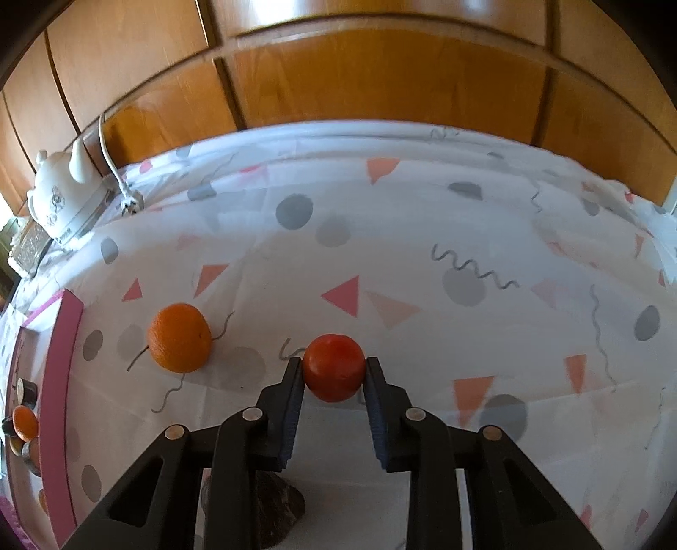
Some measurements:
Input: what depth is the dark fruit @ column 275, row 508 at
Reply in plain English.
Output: It's about 3.1 inches away.
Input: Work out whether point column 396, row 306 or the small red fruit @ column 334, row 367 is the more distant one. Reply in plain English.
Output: Probably point column 396, row 306.
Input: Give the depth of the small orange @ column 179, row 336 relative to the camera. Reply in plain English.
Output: I'd say 4.7 inches.
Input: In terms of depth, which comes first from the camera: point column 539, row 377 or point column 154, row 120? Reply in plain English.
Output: That would be point column 539, row 377.
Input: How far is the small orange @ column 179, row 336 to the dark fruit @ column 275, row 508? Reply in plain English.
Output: Straight line: 3.8 inches.
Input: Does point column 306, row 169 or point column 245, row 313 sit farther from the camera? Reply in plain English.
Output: Point column 306, row 169 is farther.
